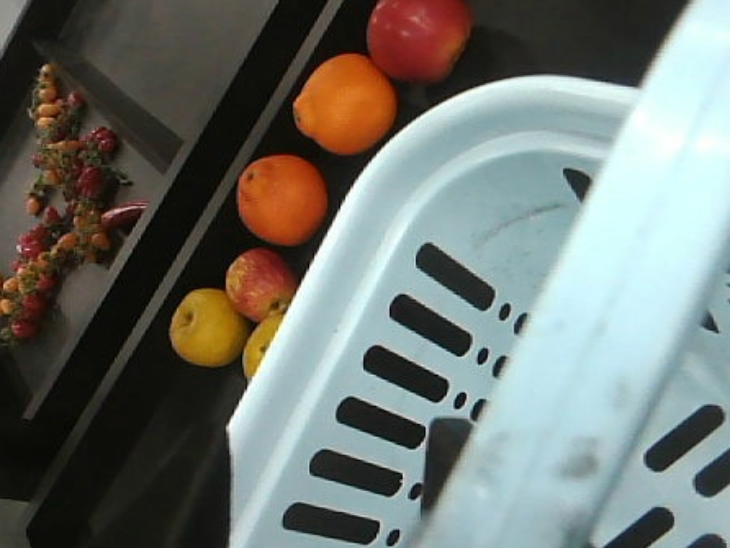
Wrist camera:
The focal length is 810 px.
Input: Straight-line distance, the surface at (92, 130) to the surface at (444, 506)? (Unit: centimetres) Number only.
Output: 123.0
Input: I want to know how far the surface at (558, 146) is from the camera. (Unit: centimetres) Number only.
Output: 19.8
Input: Report the depth value at the surface at (429, 128). (Unit: centimetres) Number only.
Output: 21.1
Input: distance from camera to the surface at (570, 529)? (Unit: centimetres) Number only.
Output: 7.4
Input: Tell me how far into the scene the surface at (66, 521) sits, measured from the camera. (Unit: centimetres) Number only.
Output: 89.2
